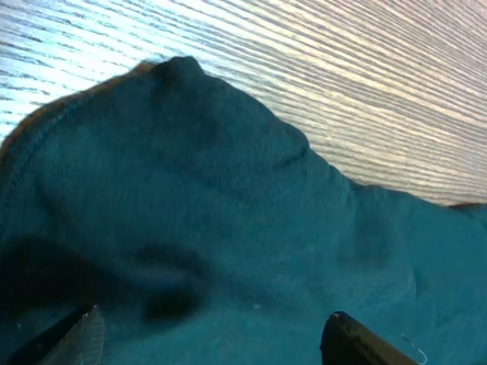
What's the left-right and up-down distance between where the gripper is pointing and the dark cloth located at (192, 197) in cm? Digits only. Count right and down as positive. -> -0.9, -0.9
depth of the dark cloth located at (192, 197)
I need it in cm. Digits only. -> 14.4
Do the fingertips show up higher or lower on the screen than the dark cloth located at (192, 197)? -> lower
